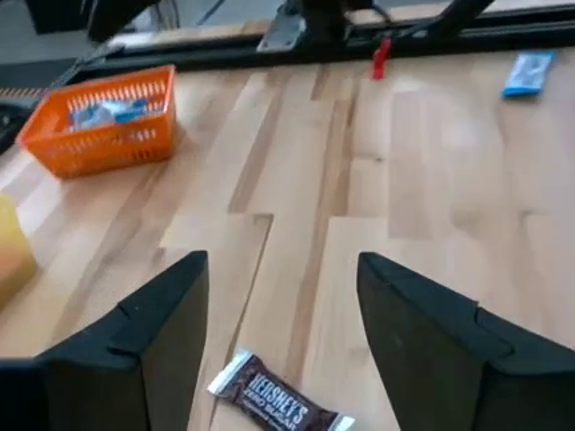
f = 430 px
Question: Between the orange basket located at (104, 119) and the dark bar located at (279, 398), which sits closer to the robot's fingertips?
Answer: The dark bar.

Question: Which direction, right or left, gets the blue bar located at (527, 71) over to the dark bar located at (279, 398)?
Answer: Left.

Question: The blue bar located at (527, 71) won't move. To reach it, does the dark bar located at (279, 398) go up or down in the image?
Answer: Up.

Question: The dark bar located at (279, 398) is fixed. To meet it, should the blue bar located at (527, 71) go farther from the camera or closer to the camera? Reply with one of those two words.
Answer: Closer.

